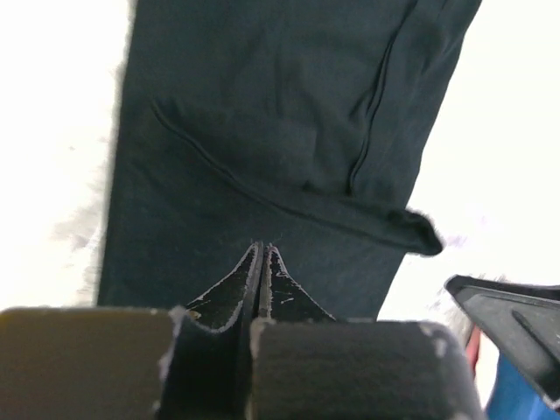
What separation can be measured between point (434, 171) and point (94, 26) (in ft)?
1.059

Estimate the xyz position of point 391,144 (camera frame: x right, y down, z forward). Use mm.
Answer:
(95, -57, 289)

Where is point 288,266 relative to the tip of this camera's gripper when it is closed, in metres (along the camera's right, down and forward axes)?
(0.013, 0.024, 0.117)

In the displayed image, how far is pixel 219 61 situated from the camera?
206 millimetres

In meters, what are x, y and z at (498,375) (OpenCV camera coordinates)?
(0.297, 0.221, 0.458)

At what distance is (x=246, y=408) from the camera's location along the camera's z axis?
7.7 cm

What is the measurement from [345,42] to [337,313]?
8.73 inches

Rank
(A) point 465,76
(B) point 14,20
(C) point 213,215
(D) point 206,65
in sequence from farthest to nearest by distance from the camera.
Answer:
(A) point 465,76, (C) point 213,215, (D) point 206,65, (B) point 14,20

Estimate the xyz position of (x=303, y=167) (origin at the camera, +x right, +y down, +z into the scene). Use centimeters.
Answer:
(1.7, -3.2, 24.4)

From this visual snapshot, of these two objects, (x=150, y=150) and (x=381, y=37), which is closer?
(x=150, y=150)

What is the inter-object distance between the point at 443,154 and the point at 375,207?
149 mm

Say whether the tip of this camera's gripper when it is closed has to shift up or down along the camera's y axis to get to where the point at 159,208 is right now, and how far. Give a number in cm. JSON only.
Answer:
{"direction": "up", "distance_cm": 2.0}

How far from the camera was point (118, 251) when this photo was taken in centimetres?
20.5

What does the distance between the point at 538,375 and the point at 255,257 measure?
212mm

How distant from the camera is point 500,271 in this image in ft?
1.689

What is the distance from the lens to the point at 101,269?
0.205m

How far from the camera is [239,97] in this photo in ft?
0.719

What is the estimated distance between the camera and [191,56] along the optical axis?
0.197 meters

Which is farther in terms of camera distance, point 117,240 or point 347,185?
point 347,185

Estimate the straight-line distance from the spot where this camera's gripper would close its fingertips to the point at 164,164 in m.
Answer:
0.095

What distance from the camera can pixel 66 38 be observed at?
168 millimetres

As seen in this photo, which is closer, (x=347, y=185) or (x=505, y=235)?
(x=347, y=185)

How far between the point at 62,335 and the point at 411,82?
29.9 cm

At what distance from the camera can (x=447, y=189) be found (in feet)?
1.251

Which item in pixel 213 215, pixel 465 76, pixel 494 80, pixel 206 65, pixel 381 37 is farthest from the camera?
pixel 494 80

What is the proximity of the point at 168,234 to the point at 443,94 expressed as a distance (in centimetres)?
28.1

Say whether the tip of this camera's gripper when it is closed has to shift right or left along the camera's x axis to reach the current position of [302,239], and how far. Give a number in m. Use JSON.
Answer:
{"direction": "right", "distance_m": 0.024}
